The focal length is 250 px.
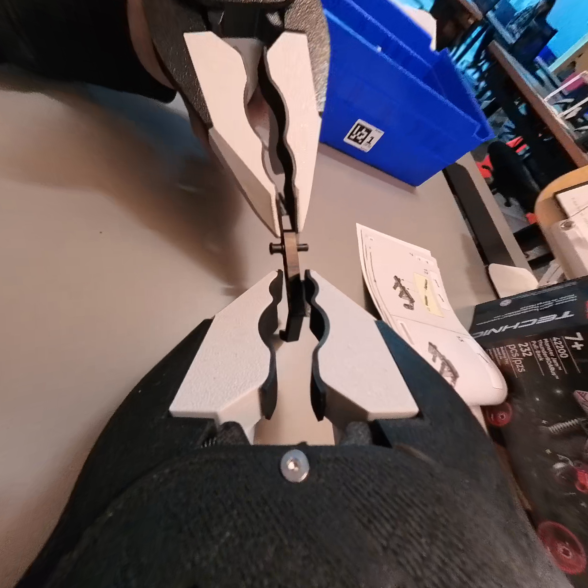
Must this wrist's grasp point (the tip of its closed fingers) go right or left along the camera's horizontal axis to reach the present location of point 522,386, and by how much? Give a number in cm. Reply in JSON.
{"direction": "right", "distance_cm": 21.1}

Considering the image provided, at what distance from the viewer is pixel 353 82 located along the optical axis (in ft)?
0.82

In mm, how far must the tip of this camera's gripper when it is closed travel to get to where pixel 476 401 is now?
209

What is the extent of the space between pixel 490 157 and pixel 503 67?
1.628 ft

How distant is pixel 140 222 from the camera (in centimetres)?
17.3

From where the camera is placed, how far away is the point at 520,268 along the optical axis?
443 mm

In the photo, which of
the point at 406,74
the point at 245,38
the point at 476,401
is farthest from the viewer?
the point at 406,74

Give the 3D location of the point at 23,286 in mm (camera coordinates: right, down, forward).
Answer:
(-145, -4, 132)

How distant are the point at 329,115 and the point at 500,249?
0.39 meters

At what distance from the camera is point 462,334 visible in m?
0.27

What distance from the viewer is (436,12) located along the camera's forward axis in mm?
2487

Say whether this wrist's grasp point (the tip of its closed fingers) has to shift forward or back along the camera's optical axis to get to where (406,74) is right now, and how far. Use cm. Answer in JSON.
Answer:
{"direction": "forward", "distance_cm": 8.8}

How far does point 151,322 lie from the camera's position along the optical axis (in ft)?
0.50

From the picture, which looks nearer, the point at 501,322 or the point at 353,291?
the point at 353,291

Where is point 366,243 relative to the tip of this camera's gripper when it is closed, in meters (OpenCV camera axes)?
(0.081, -0.042, 0.124)

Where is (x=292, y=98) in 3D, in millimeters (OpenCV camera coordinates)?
(-1, -107, 135)

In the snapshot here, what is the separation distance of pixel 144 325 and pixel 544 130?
2.18 m

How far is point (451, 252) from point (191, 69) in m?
0.37

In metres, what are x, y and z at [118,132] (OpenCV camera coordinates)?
(-0.137, -0.126, 0.192)

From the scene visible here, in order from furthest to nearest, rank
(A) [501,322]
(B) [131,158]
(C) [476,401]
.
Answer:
(A) [501,322] > (C) [476,401] > (B) [131,158]

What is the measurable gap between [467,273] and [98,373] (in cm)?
42.8

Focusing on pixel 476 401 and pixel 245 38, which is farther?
pixel 476 401

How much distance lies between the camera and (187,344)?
0.273 feet

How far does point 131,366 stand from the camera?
0.14 metres

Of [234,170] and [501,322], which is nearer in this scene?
[234,170]

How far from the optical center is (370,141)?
31.4 centimetres

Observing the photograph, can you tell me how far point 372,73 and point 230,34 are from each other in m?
0.17
